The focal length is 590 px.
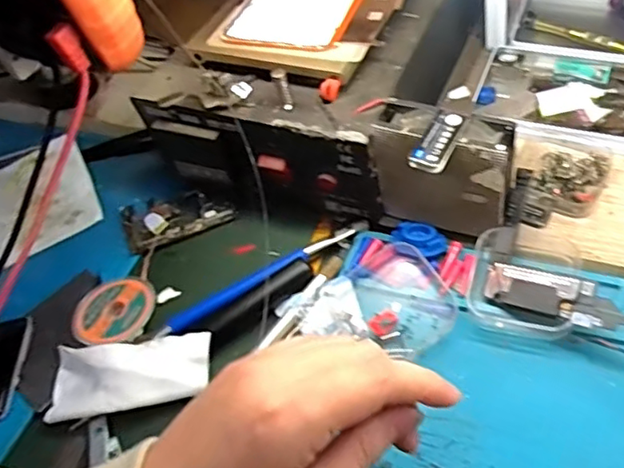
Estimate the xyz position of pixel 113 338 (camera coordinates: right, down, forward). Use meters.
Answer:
(-0.109, 0.057, 0.386)

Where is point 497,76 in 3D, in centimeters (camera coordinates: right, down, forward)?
(15.6, -13.3, 46.9)

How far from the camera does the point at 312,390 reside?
24.4cm

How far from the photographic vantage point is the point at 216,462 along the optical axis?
243 millimetres

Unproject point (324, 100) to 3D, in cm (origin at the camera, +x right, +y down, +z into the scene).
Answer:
(0.9, -8.3, 36.3)

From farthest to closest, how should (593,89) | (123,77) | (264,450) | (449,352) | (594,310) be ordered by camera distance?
(123,77), (593,89), (449,352), (594,310), (264,450)

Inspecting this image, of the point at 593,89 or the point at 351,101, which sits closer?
the point at 351,101

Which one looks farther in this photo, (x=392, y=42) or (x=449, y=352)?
(x=392, y=42)

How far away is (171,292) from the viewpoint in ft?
1.345

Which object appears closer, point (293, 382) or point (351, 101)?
point (293, 382)

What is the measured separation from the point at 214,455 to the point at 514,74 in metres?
0.369

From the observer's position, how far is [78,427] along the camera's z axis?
36.9cm

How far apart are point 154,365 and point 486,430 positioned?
0.610 ft

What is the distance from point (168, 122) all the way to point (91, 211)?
0.104m

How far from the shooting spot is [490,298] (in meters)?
0.342

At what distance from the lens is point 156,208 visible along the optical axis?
1.483ft

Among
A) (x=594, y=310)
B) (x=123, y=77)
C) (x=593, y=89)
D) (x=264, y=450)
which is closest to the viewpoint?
(x=264, y=450)

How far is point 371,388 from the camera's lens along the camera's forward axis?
0.814 feet

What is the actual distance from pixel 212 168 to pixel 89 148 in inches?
5.55

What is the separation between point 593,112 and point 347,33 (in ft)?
0.657

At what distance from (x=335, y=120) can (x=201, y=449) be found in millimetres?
187

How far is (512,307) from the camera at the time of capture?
336mm

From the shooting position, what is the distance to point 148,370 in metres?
0.368
